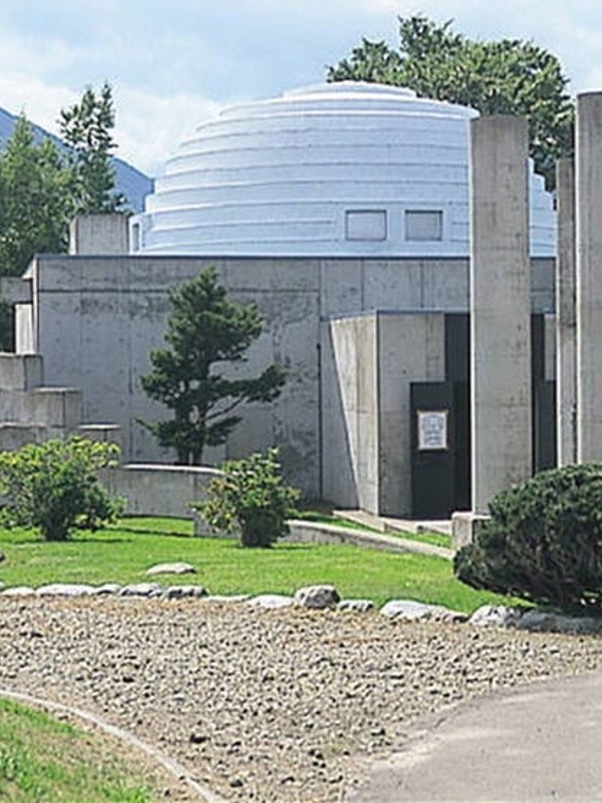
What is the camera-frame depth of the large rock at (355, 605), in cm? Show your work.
Opposite edges: (337, 606), (375, 606)
Actual span parallel to the image plane ≈ 36.8 cm
Apparent span = 375 − 337 = 38 px
Focal length ≈ 1950 px
Distance from the camera = focal length × actual span ÷ apparent span = 1950 × 36.8 ÷ 38 = 1888.4 cm
